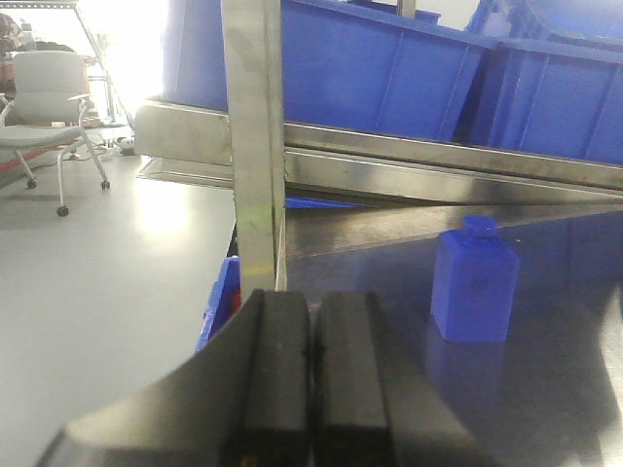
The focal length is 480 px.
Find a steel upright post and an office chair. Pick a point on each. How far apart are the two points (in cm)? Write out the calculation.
Steel upright post: pixel (255, 146), depth ≈ 56.7 cm
Office chair: pixel (49, 92), depth ≈ 270.9 cm
Difference across the image ≈ 146.5 cm
Depth difference = 270.9 − 56.7 = 214.2 cm
Straight-line distance = √(difference across the image² + depth difference²) = √(146.5² + 214.2²) = 259.5 cm
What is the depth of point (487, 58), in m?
0.692
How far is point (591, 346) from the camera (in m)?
0.339
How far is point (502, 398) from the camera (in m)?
0.290
